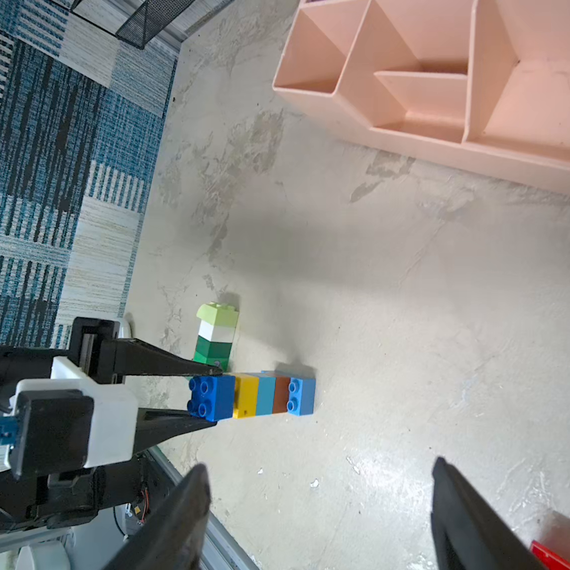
Input: Does the width of the small blue brick seen at (213, 390) exceed 20 mm? Answer yes or no.
Output: yes
